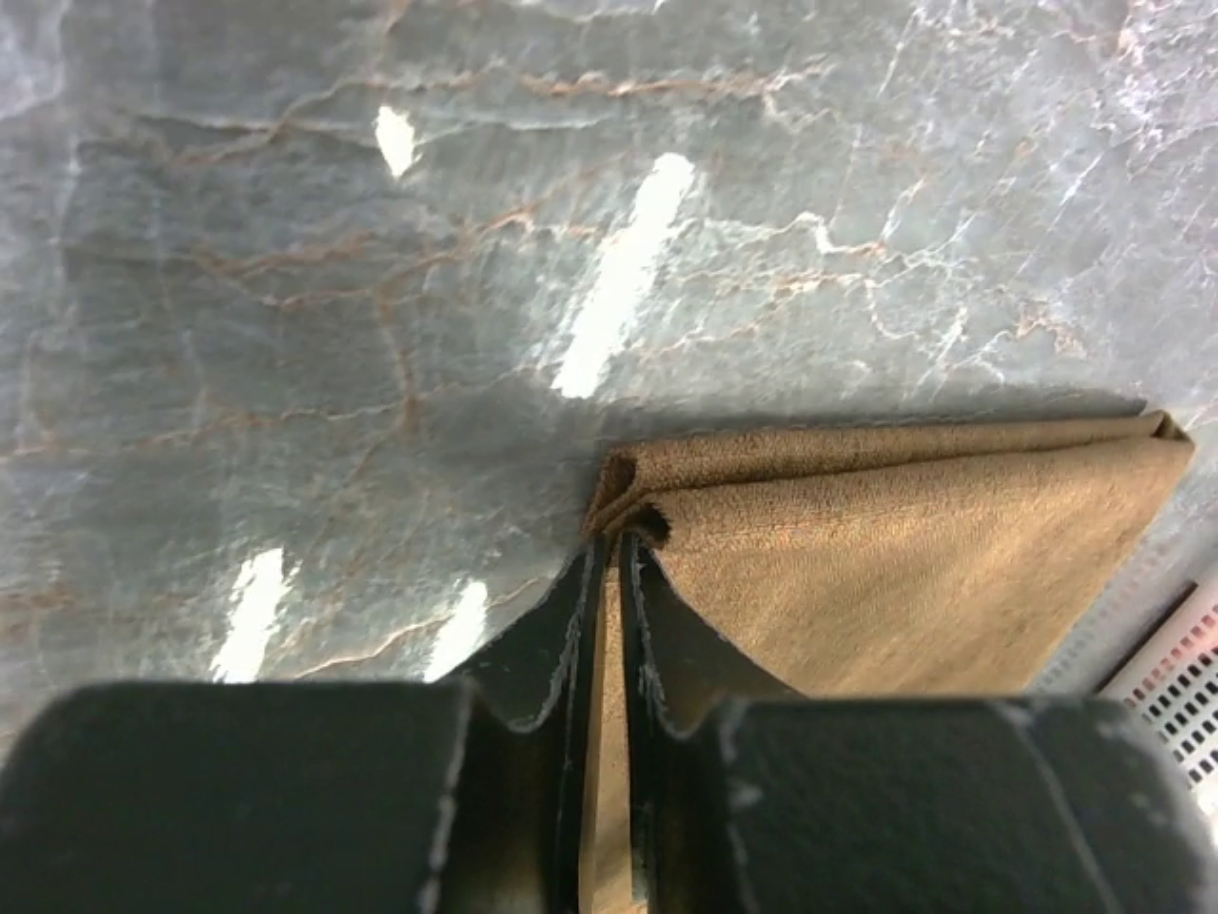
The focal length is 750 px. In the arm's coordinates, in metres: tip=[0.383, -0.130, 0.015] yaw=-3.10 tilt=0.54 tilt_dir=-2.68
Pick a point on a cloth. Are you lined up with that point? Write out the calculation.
Cloth: at (916, 560)
Going straight down, the gripper lands at: (611, 553)
Offset right in the image: about 0.090 m
Offset up in the image: about -0.042 m
Image right, in the arm's axes = (cos(yaw), sin(yaw)) = (cos(-3.10), sin(-3.10)) = (-0.999, -0.042)
Image up, in the arm's axes = (-sin(yaw), cos(yaw)) = (0.042, -0.999)
Move = offset right * image right + offset up * image up = 0.090 * (-0.999, -0.042) + (-0.042) * (0.042, -0.999) = (-0.092, 0.038) m
Goal = tip + move = (0.383, -0.130) + (-0.092, 0.038) = (0.291, -0.092) m
Length of the move = sqrt((-0.092)^2 + 0.038^2) = 0.100 m
Lined up (within 0.02 m)? 0.100 >= 0.02, so no
